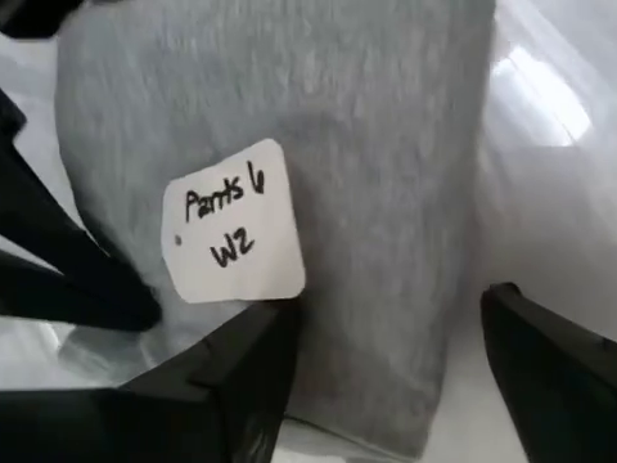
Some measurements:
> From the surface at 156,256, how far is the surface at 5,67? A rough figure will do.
125 mm
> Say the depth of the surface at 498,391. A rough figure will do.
104 mm
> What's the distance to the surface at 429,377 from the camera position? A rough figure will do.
107 mm
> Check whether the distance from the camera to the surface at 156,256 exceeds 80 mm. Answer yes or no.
Yes
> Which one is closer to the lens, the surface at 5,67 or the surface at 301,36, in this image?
The surface at 301,36
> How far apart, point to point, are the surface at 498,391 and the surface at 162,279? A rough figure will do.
103 mm
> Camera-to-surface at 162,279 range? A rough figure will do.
134 mm
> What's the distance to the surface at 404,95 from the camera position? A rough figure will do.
101 mm
